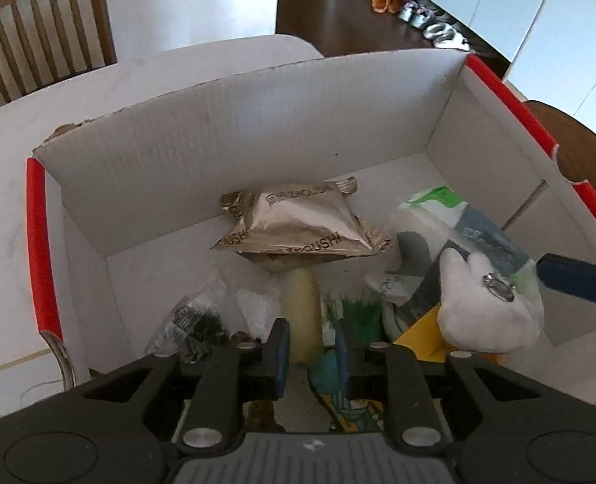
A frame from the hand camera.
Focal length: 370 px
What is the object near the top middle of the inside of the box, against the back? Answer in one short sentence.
It is a shiny gold foil packet with dark lettering.
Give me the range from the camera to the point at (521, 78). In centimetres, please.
Around 146.5 cm
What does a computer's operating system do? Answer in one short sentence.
It manages the computer's hardware and lets other programs run on it.
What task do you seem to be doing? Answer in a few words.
Picking items from a box
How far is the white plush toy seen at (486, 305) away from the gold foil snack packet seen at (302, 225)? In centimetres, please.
Around 10.7 cm
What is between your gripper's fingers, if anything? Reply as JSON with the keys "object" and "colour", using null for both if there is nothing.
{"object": "cylindrical item", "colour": "pale yellow"}
